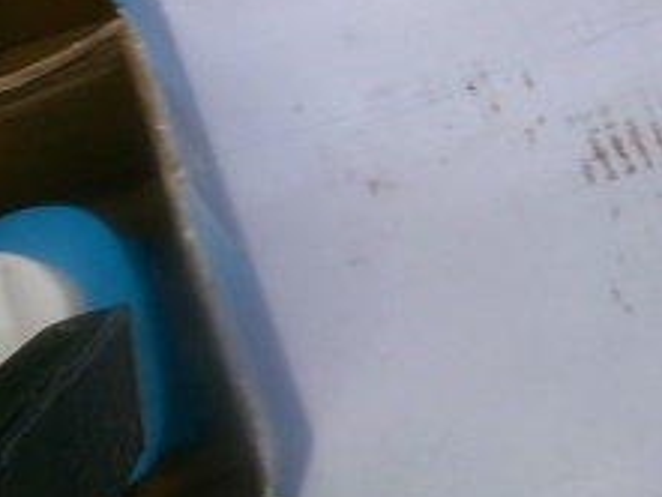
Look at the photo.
Question: Point (615, 279) is how far from the blue bottle at (88, 252)?
A) 28 cm B) 100 cm C) 53 cm
Answer: A

Question: Am I right that the blue bottle at (88, 252) is closer to the camera than point (145, 238), or not?
A) Yes B) No
Answer: A

Question: Looking at this photo, what's the depth of point (474, 28)?
A) 17 cm B) 36 cm
Answer: B

